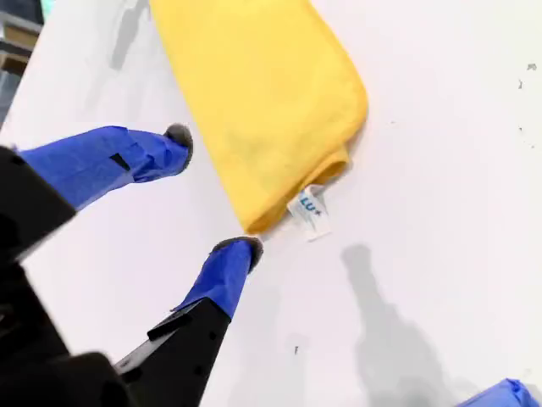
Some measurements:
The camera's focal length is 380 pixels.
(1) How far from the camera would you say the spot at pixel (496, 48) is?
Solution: The spot at pixel (496, 48) appears at a camera distance of 0.18 metres.
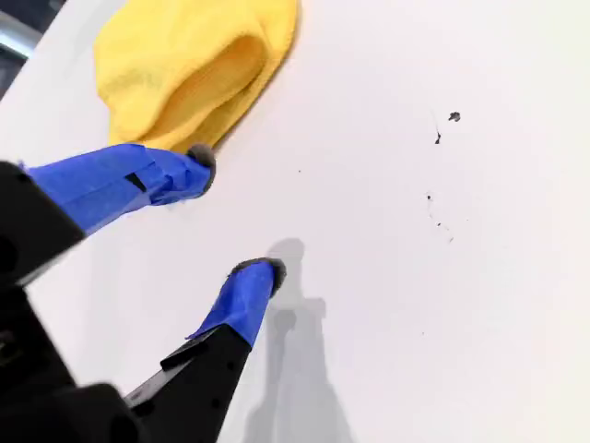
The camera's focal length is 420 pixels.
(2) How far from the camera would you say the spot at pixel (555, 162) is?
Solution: The spot at pixel (555, 162) appears at a camera distance of 0.13 metres.
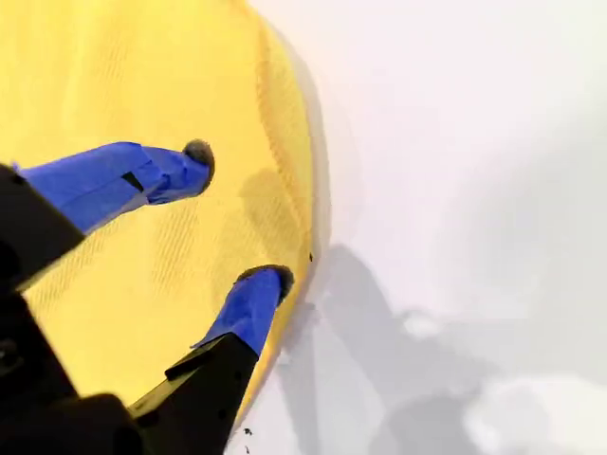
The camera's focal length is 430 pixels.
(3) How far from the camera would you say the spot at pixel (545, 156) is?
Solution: The spot at pixel (545, 156) appears at a camera distance of 0.15 metres.
